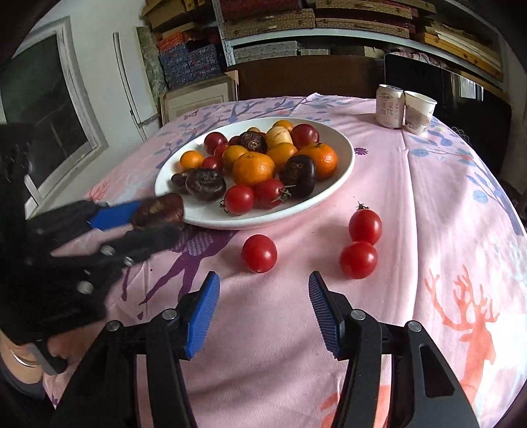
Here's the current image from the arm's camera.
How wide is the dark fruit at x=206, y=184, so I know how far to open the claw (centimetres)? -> About 5 cm
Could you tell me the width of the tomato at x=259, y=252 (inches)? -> About 1 in
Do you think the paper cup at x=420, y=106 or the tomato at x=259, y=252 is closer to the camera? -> The tomato
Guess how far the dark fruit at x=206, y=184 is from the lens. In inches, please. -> About 8 in
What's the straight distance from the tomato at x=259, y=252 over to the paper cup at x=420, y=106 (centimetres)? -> About 41 cm
